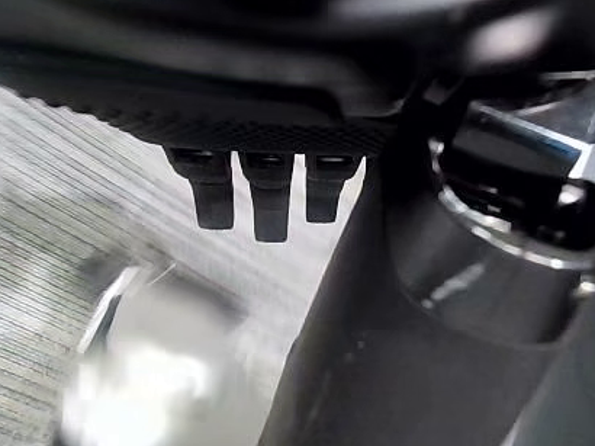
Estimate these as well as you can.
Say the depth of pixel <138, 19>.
The depth is 57 millimetres.
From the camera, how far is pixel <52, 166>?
Maybe 548 millimetres.
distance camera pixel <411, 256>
Roughly 64 millimetres from the viewpoint.
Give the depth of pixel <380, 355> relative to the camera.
70 millimetres or so.
